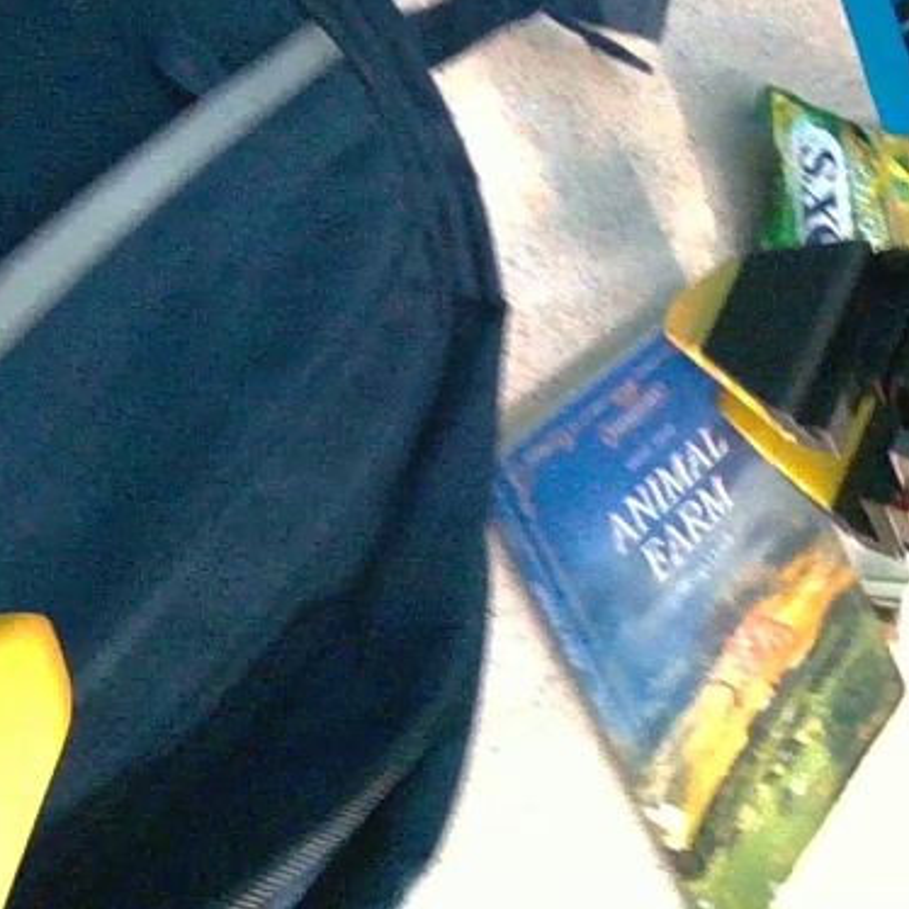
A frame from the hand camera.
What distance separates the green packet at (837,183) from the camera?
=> Approx. 0.437 m.
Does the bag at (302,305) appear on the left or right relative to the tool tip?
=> Left.
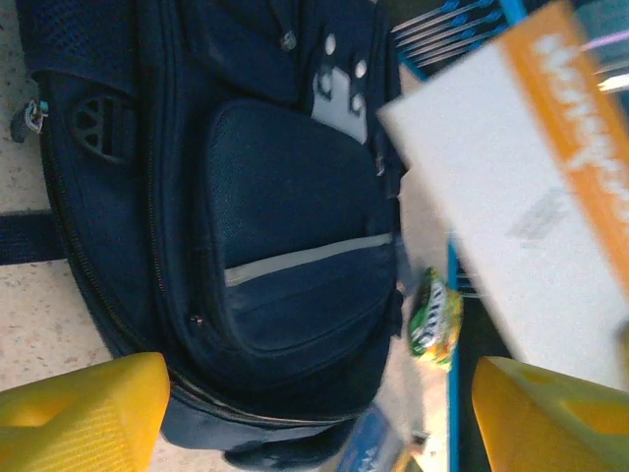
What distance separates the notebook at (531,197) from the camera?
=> Approx. 0.173 m.
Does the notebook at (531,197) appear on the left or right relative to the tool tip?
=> Right.
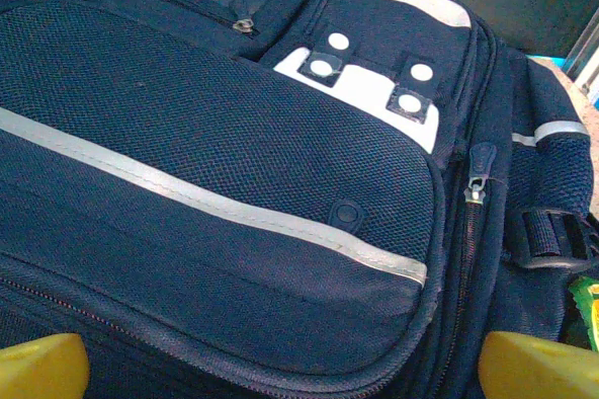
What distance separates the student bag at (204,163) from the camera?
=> Approx. 0.160 m.
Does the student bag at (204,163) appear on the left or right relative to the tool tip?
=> Left.
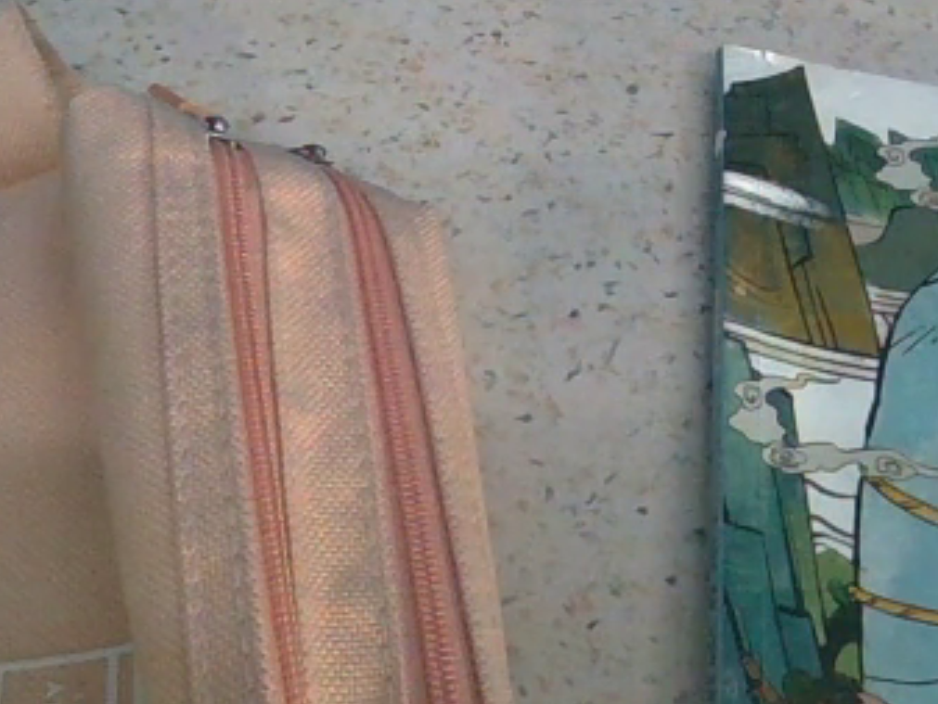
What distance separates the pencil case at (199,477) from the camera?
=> Approx. 0.133 m.
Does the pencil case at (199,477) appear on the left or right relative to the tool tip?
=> Left.
